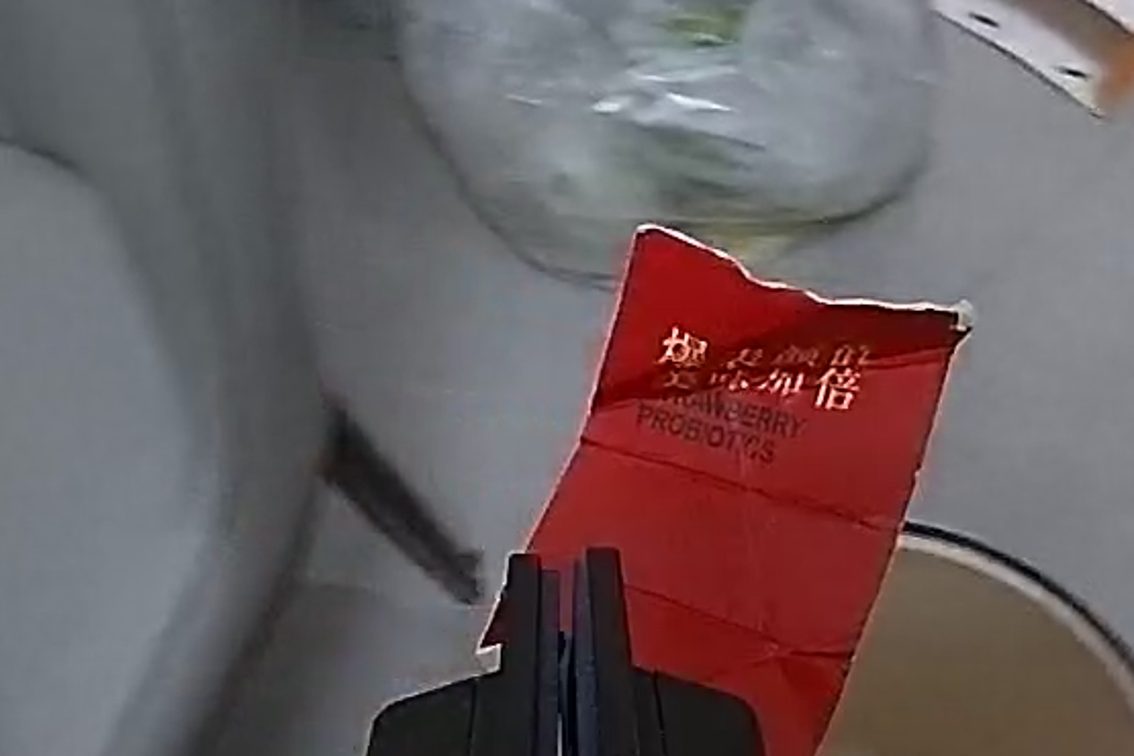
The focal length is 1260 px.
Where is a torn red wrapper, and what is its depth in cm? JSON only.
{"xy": [759, 426], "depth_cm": 16.7}
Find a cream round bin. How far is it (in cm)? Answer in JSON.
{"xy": [998, 738], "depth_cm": 45.6}
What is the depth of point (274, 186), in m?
0.353
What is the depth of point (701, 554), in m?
0.163
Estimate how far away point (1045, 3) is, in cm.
99.8
